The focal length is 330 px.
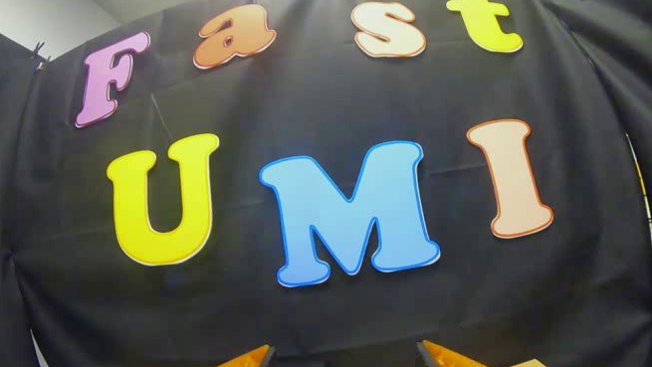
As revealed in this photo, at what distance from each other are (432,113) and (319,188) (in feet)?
0.98

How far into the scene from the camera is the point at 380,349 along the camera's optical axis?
22.55 inches

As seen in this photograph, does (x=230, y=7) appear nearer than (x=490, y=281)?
No

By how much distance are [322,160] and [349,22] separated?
0.42 m

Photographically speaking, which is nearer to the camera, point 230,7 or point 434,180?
point 434,180

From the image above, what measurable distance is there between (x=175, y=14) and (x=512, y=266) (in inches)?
46.64

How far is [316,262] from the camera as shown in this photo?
60.5 cm

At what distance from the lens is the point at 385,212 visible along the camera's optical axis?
608 mm

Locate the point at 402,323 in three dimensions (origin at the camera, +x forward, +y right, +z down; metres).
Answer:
(0.577, 0.157, 0.323)

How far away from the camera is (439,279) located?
1.916ft

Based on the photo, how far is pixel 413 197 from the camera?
1.998ft

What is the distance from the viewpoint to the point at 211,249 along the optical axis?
0.62 meters

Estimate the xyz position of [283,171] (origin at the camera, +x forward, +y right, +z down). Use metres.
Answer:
(0.639, -0.086, -0.028)

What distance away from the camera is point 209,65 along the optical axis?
71.1 cm

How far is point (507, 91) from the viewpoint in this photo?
62.9cm

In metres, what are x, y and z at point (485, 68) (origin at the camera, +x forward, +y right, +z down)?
(0.647, 0.373, -0.325)

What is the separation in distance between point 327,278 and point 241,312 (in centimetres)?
20.7

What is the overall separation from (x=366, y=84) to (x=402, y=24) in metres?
0.24

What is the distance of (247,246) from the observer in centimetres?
62.2

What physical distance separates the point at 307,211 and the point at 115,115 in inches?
23.44
